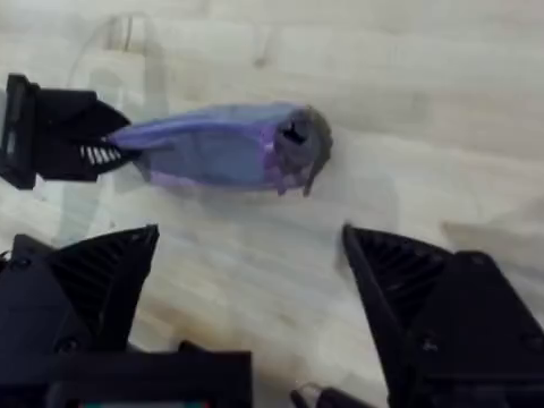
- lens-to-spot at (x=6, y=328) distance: 4.3 inches
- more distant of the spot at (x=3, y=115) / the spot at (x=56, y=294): the spot at (x=3, y=115)
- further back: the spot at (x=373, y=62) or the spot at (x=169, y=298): the spot at (x=169, y=298)
